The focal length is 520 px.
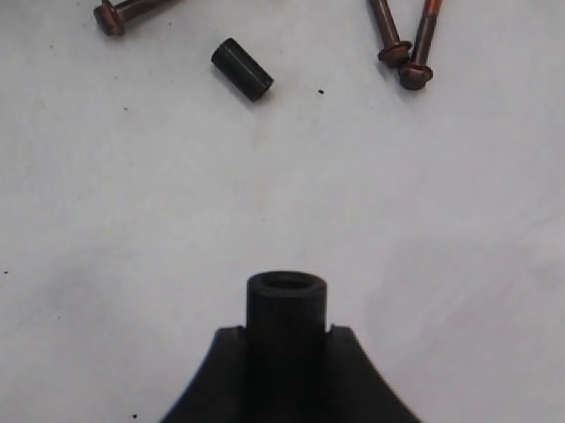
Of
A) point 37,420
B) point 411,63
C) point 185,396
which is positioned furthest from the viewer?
point 411,63

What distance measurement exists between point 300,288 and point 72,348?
21.4 cm

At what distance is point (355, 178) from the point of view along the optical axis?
0.32 metres

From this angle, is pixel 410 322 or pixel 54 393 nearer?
pixel 54 393

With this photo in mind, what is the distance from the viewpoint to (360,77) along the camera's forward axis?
0.33 meters

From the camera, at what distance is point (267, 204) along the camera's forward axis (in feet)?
1.02

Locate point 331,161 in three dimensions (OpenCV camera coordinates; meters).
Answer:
(0.030, -0.031, 0.319)

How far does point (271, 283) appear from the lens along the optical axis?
0.390 feet

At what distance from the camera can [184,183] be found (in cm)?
30.3

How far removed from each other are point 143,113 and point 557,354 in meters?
0.29

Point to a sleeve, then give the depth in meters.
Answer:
[286,306], 0.105 meters

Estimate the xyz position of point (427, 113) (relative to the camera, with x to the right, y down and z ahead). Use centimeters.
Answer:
(9.2, -6.2, 33.1)

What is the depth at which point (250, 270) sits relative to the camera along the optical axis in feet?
1.00

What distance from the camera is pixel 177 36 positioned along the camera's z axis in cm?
30.8

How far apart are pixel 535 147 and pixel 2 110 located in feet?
1.06

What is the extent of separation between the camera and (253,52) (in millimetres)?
315

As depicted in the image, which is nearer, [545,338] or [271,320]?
[271,320]

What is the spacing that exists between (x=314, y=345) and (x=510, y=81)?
0.30 meters
